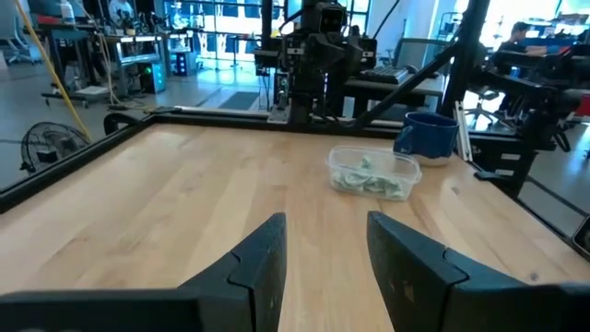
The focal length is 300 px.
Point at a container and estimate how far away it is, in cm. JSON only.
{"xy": [373, 176], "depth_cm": 45.8}
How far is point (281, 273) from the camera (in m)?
0.090
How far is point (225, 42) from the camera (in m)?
4.653
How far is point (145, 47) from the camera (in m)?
4.418
